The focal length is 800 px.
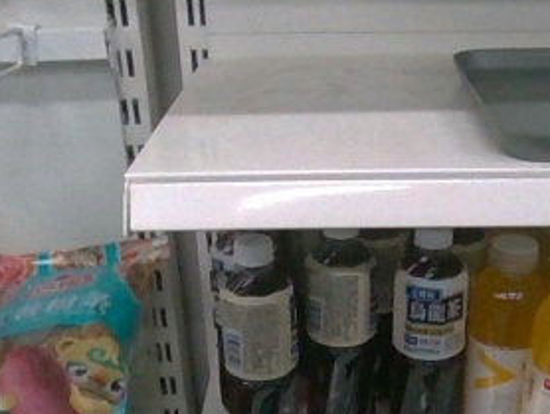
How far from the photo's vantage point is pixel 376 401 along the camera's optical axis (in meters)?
0.740

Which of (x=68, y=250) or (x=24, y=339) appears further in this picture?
(x=68, y=250)

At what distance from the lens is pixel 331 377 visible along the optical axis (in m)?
0.691

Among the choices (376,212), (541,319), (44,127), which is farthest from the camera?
(44,127)

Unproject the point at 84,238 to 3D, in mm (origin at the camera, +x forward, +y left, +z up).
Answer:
(905, 213, -37)

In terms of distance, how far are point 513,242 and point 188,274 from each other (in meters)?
0.432

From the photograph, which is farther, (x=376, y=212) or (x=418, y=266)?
(x=418, y=266)

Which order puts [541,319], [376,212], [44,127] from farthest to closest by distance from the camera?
[44,127] > [541,319] > [376,212]

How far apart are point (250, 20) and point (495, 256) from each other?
337 mm

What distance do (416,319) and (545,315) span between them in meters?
0.102

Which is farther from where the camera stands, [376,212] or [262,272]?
[262,272]

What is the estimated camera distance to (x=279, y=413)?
2.139 feet

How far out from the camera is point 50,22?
2.693 ft

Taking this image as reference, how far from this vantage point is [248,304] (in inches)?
24.14

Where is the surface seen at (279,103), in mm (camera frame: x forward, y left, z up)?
(647, -4, 80)

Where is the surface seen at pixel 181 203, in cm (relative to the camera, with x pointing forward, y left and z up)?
(49.3, 5.7, 0.2)

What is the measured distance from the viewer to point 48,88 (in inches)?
33.29

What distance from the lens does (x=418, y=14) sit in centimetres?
79.2

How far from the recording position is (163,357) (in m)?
0.964

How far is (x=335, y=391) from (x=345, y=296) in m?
0.097

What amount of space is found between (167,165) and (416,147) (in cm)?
16.2

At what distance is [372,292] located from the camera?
0.673 meters

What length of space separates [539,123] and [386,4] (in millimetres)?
284
